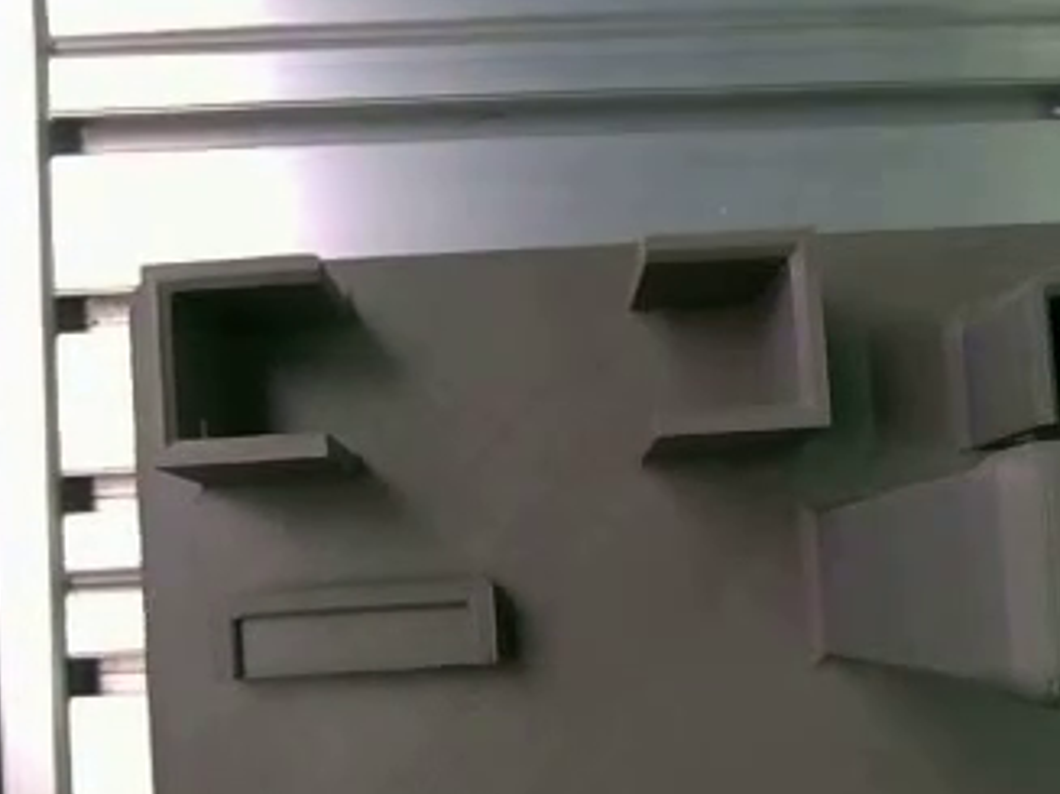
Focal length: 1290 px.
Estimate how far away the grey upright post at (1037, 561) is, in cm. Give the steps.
Real span ≈ 2.8 cm
Edge pixels: (1037, 442), (1037, 698)
Apparent span = 698 − 442 = 256 px
Distance from the camera = focal length × real span ÷ apparent span = 1290 × 2.8 ÷ 256 = 14.1 cm
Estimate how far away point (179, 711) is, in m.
0.273
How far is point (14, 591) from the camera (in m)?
0.279
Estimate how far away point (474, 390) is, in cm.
27.5
